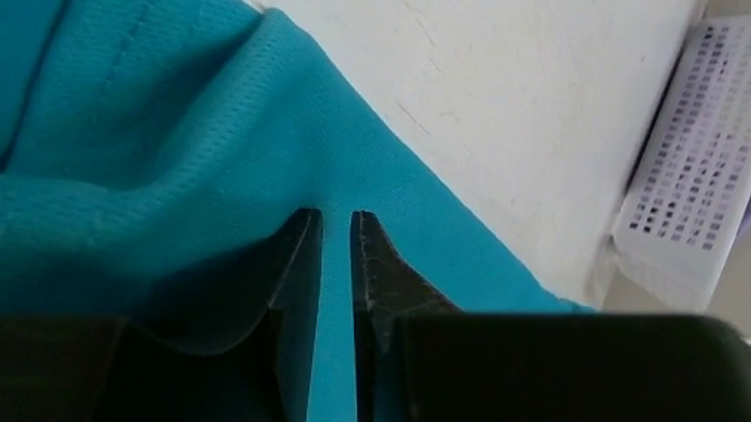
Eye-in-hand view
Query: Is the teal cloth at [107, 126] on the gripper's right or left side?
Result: left
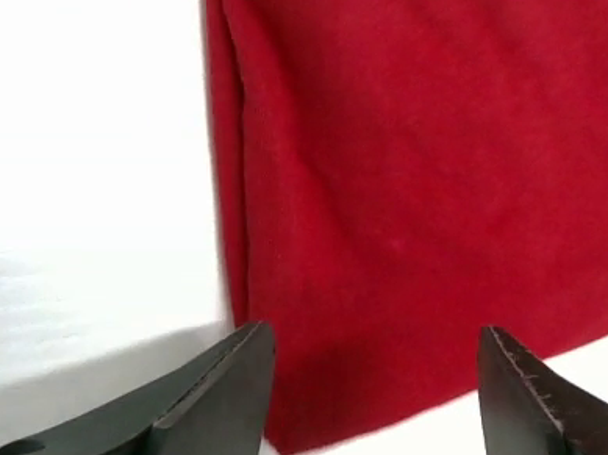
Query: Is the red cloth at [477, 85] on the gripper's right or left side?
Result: right
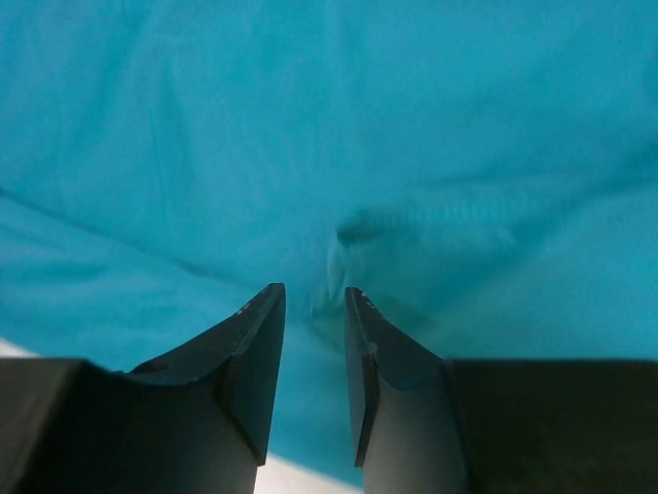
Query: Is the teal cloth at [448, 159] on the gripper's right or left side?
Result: right
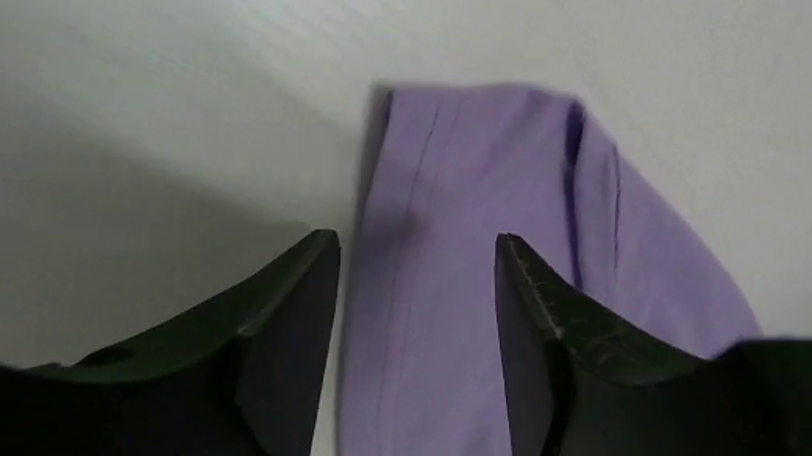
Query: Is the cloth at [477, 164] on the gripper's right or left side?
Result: right
